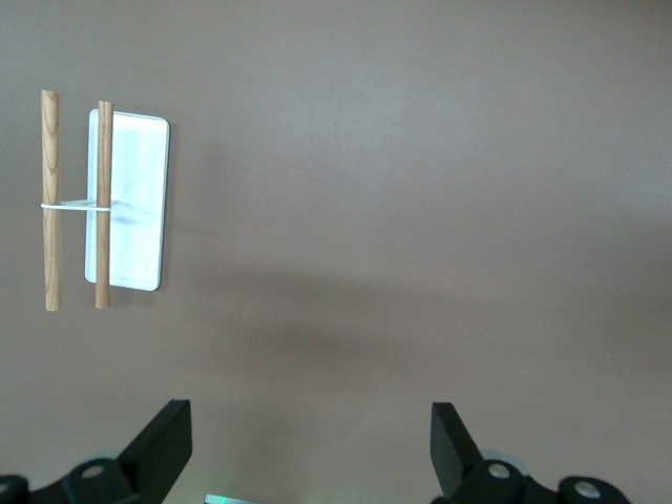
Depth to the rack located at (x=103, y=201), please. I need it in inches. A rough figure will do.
18
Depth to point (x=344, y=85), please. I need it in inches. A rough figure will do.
21
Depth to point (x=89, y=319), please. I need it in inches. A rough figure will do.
24
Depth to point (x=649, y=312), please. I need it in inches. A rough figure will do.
22
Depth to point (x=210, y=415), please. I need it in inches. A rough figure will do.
24
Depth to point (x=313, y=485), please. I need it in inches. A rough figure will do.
25
